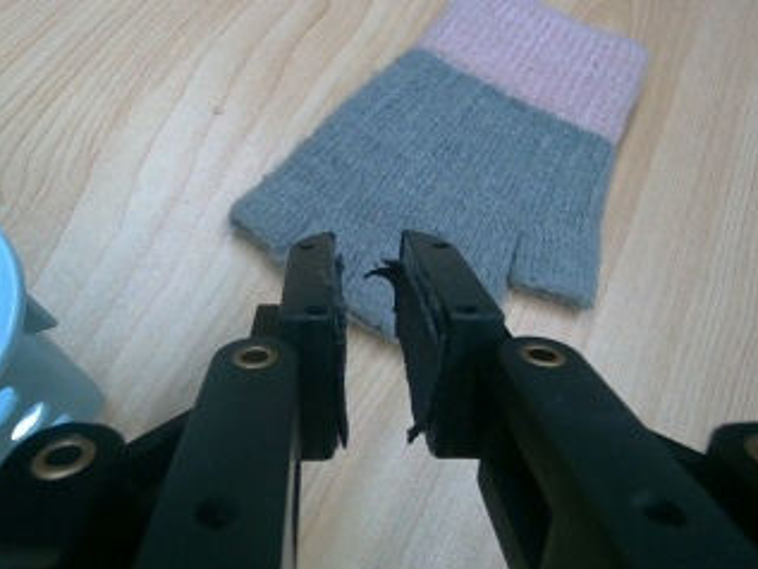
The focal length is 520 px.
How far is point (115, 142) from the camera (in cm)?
18.1
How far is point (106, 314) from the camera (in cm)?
15.5
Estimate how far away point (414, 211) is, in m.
0.17
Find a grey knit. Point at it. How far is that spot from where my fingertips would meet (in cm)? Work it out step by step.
Where the fingertips would meet: pixel (378, 296), depth ≈ 11.2 cm
Grey knit: pixel (436, 158), depth ≈ 18.1 cm
Ahead = object depth - fingertip depth = 18.1 - 11.2 = 6.9 cm
Right of the fingertips ≈ 2.6 cm
Down from the fingertips ≈ -4.7 cm
Straight-line distance = sqrt(ahead^2 + right^2 + down^2) = sqrt(6.9^2 + 2.6^2 + (-4.7)^2) = 8.7 cm
